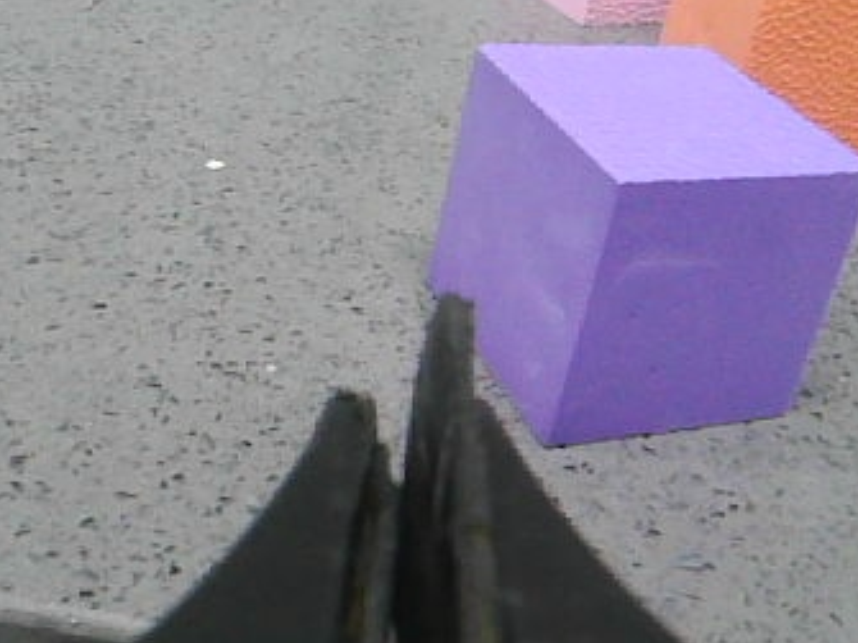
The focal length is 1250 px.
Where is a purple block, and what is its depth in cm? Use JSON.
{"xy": [651, 221], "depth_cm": 22.4}
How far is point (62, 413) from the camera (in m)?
0.228
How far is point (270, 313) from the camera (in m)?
0.267
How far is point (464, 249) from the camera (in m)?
0.272
